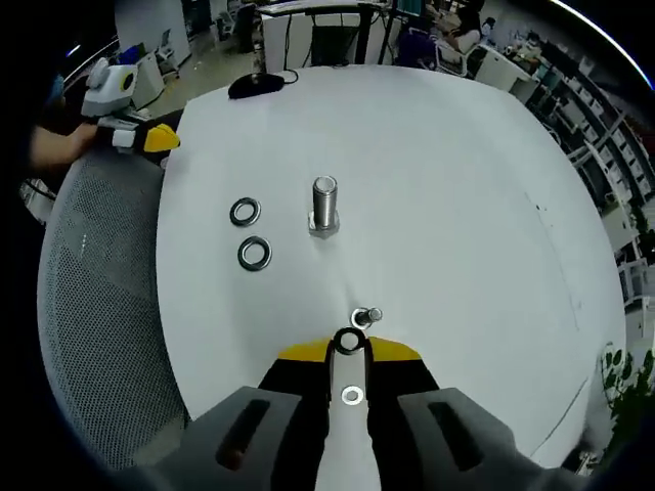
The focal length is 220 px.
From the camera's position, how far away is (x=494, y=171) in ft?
0.96

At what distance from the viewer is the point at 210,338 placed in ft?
0.55

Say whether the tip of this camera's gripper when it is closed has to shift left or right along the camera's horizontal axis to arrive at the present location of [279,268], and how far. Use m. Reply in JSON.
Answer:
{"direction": "left", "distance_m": 0.069}

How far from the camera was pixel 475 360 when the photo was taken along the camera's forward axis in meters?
0.18

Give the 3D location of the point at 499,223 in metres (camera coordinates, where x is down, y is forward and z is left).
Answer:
(-0.030, 0.248, -0.228)

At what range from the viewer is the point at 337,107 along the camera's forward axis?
310mm

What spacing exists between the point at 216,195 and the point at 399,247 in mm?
221

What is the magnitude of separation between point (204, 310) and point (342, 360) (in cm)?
14.2

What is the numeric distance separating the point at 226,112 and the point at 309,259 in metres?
0.32

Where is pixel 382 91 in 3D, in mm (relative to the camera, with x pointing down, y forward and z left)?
(-308, 350, -84)

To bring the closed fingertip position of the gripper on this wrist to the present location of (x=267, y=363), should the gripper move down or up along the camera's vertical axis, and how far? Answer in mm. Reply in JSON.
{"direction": "down", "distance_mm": 52}

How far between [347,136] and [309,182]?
100mm

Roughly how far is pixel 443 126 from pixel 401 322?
34.5cm

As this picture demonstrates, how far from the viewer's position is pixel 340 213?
0.23m

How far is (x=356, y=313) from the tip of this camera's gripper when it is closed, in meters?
0.06

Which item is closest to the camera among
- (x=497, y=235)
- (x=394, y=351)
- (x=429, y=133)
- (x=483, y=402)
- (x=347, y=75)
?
(x=394, y=351)

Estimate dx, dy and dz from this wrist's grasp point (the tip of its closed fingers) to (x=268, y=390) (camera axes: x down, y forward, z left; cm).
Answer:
(-0.3, -6.6, 3.7)

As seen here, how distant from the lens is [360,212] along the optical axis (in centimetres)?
23.2

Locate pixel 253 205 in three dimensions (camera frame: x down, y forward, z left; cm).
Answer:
(-4.4, 22.4, 9.7)

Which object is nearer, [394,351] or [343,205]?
[394,351]

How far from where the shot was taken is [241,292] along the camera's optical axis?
189 mm

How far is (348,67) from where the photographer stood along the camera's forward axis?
1.307 feet

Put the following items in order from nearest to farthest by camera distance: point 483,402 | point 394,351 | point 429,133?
1. point 394,351
2. point 483,402
3. point 429,133

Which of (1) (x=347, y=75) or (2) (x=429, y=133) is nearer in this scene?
(2) (x=429, y=133)

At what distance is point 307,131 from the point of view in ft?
0.92

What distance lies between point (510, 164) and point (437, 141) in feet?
0.60

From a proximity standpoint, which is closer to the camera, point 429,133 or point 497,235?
point 497,235
